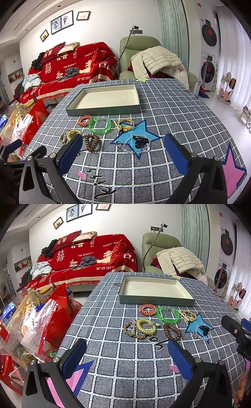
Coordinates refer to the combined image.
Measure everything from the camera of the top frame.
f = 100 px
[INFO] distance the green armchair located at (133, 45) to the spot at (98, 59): 57.4cm
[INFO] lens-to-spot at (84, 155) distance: 21.1cm
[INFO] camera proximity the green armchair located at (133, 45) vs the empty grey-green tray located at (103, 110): the empty grey-green tray
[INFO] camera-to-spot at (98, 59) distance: 122.3cm
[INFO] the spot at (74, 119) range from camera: 33.7cm
